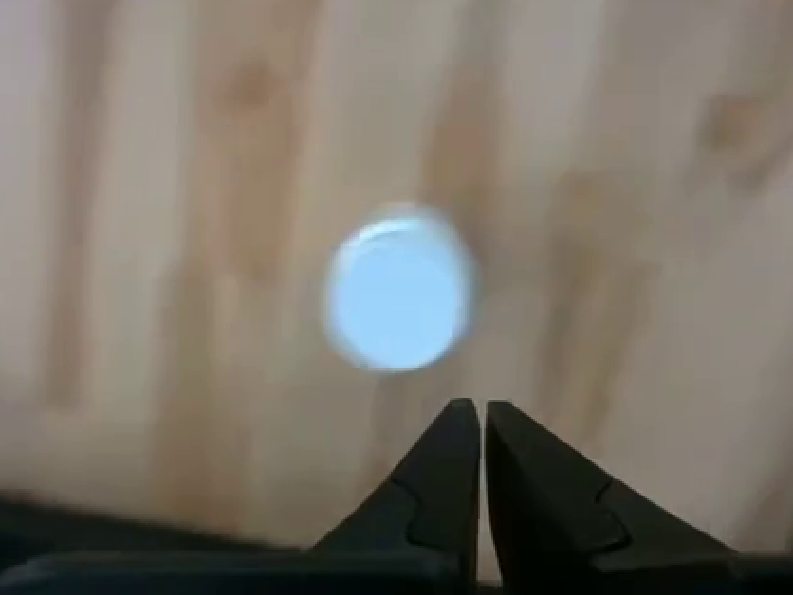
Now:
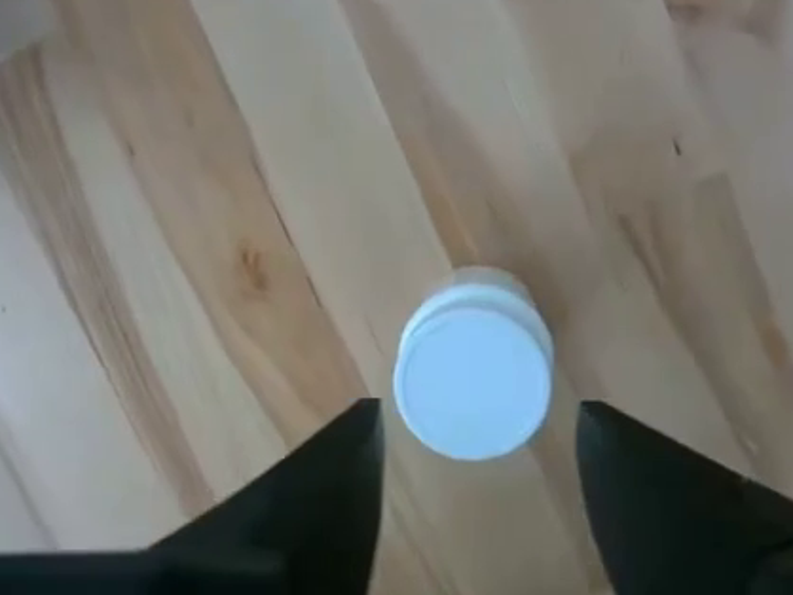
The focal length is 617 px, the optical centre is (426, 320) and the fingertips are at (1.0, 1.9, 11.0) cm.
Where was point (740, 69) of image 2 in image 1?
[721, 200]
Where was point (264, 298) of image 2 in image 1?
[250, 113]
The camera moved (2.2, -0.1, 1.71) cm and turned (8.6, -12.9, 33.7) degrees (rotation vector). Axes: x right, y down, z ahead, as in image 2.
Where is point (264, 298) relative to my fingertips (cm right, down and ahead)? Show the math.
Same point in image 1: (250, 113)
Lens distortion: small
Without the rotation = (250, 113) rotated by (-8.6, 12.9, -33.7) degrees = (337, 298)
Parallax in x = 337 - 264 = 73 px
Pixels from centre = 337 - 426 = -89 px
Depth = (focal length * move right - pixels from centre * move ahead) / parallax = (617 * 2.2 - (-89) * 1.71) / 73 = (1357.4 - (-152.19)) / 73 = 1509.59 / 73 = 20.7 cm
Right of the camera = (x - centre x) * depth / focal length = (264 - 426) * 20.7 / 617 = -5.4 cm
Down from the camera = (y - centre y) * depth / focal length = (298 - 320) * 20.7 / 617 = -0.7 cm
From the fingertips = (right, down, depth) - fingertips = (-5.4, -0.7, 20.7) - (1.0, 1.9, 11.0) = (-6.4, -2.6, 9.7) cm
Would the fingertips close on that exact spot? no
